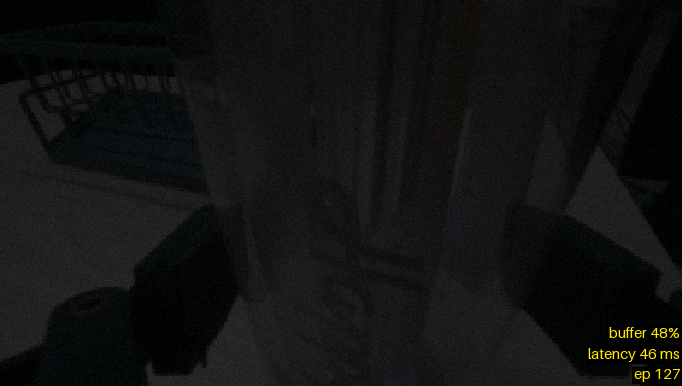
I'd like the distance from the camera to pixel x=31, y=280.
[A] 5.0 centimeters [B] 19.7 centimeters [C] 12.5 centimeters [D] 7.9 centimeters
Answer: [B] 19.7 centimeters
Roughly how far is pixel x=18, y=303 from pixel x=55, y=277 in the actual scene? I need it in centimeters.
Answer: 1.9 centimeters
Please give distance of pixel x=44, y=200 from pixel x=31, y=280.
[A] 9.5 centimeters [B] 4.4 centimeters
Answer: [A] 9.5 centimeters
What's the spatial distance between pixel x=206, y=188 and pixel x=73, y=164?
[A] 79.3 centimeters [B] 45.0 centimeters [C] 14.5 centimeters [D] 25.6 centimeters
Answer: [C] 14.5 centimeters
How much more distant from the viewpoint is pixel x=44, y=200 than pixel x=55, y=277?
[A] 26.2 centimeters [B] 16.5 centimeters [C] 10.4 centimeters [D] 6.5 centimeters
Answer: [D] 6.5 centimeters
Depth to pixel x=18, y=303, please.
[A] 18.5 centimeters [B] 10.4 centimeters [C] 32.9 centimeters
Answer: [A] 18.5 centimeters
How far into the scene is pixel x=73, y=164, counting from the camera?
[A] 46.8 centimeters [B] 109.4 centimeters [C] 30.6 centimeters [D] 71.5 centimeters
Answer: [C] 30.6 centimeters
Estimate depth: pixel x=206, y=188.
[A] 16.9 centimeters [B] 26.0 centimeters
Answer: [B] 26.0 centimeters
